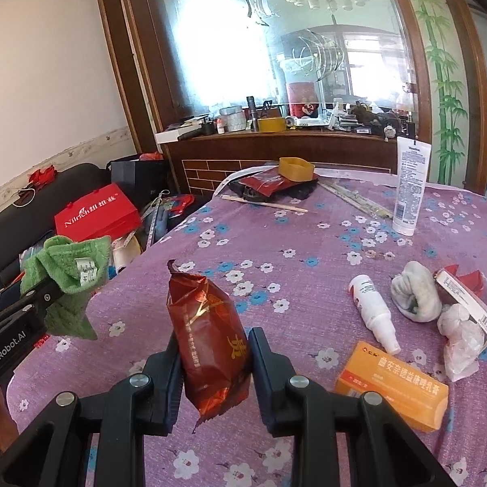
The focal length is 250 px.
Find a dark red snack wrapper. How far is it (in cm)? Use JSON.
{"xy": [210, 333], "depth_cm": 9.3}
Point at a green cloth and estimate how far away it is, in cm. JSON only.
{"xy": [66, 317], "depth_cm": 17.5}
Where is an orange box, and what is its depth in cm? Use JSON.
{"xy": [392, 379], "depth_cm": 14.9}
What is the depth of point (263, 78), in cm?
83.6
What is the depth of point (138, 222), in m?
0.969
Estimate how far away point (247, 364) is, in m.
0.099
